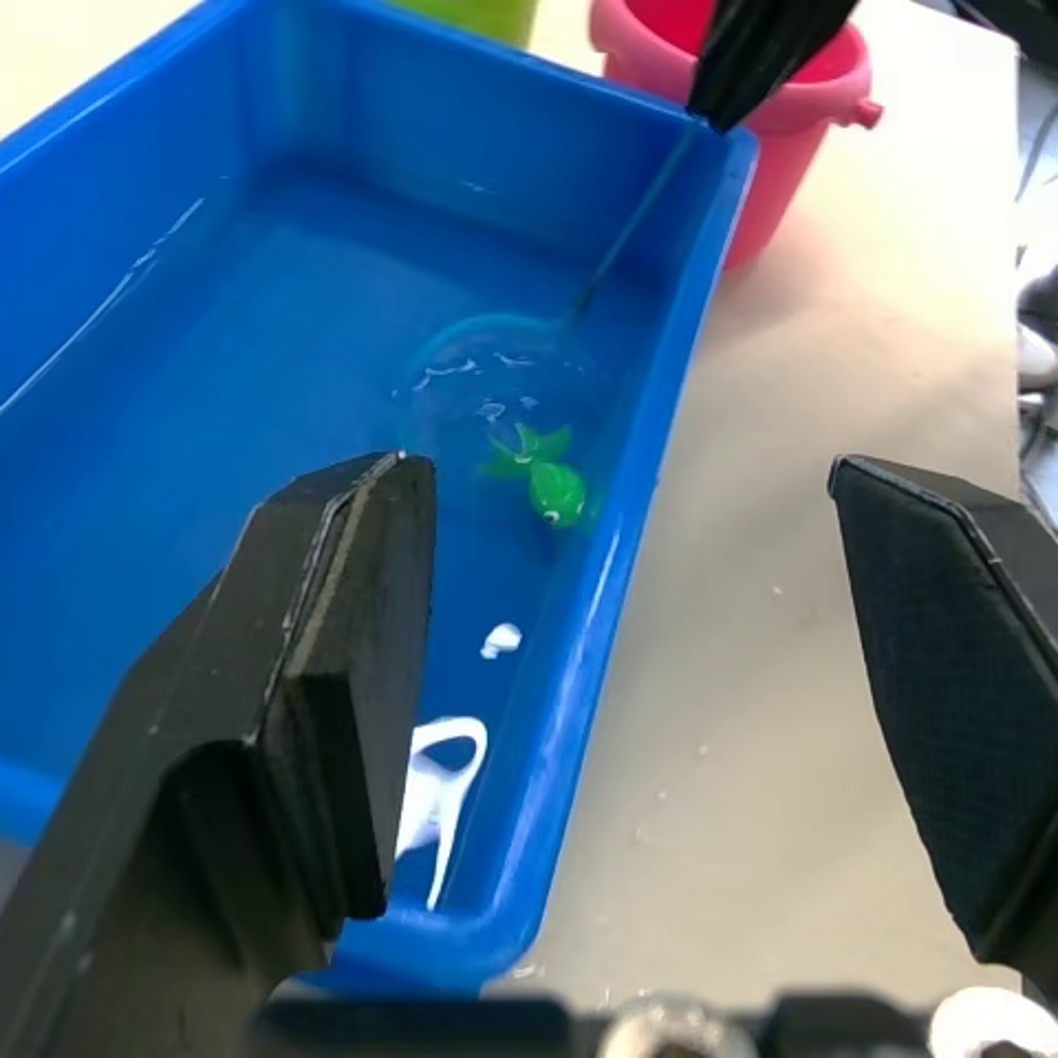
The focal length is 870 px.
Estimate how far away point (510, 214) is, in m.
0.321
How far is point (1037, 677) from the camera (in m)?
0.059
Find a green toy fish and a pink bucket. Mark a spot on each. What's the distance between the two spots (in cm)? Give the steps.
Green toy fish: at (554, 486), depth: about 24.9 cm
Pink bucket: at (649, 38), depth: about 29.9 cm
Difference in the image plane: about 16.1 cm
Depth difference = 29.9 - 24.9 = 5.0 cm
Straight-line distance = sqrt(difference in the image plane^2 + depth difference^2) = sqrt(16.1^2 + 5.0^2) = 16.9 cm
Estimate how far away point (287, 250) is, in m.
0.309
